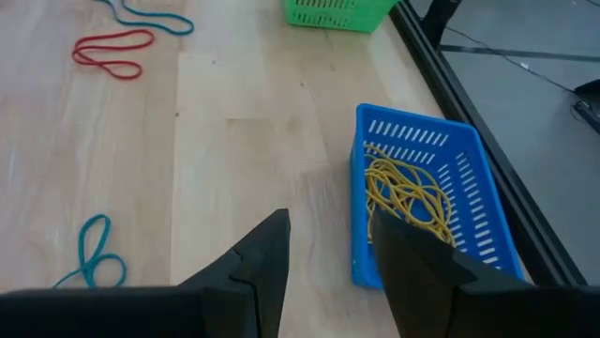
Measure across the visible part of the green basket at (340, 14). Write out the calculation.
Real span: about 12.9 cm
Edges: (286, 16), (383, 16)
Span in the image = 383 - 286 = 97 px
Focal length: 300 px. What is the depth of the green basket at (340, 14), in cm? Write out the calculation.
Distance from the camera = focal length * real span / span in the image = 300 * 12.9 / 97 = 39.9 cm
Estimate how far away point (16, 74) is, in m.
0.277
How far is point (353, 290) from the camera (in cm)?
23.3
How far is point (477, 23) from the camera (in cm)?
237.3
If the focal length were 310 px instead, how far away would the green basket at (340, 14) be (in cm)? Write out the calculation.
Distance from the camera = focal length * real span / span in the image = 310 * 12.9 / 97 = 41.2 cm
